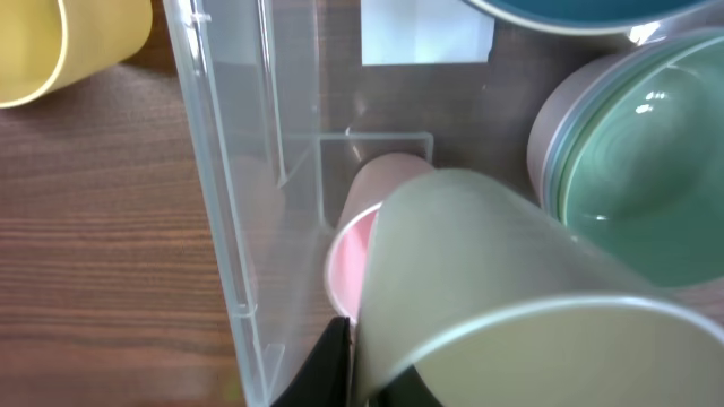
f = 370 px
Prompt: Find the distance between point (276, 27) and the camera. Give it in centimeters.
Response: About 19.8 cm.

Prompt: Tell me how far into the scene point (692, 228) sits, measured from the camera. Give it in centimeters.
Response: Approximately 19.8 cm.

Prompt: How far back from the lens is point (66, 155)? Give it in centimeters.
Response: The camera is 23.0 cm from point (66, 155).

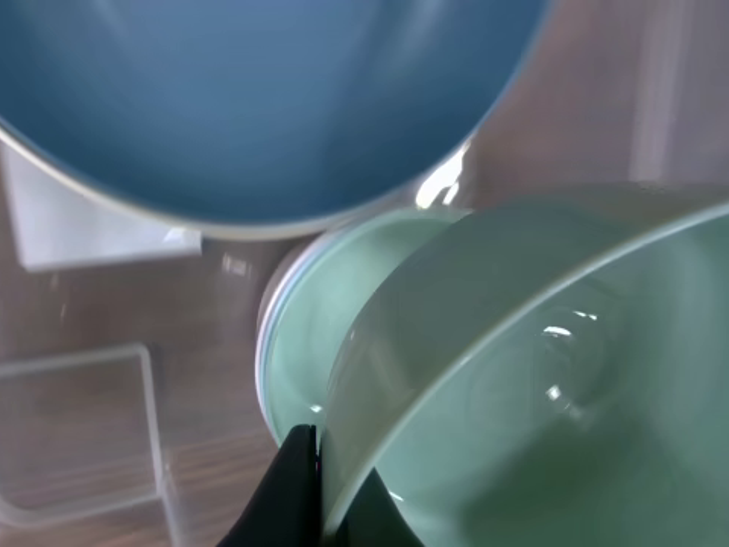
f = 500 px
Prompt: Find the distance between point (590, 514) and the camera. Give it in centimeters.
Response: About 13.6 cm.

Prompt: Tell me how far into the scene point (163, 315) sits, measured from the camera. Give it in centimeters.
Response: Approximately 21.7 cm.

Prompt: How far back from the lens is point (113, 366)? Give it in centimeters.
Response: The camera is 21.1 cm from point (113, 366).

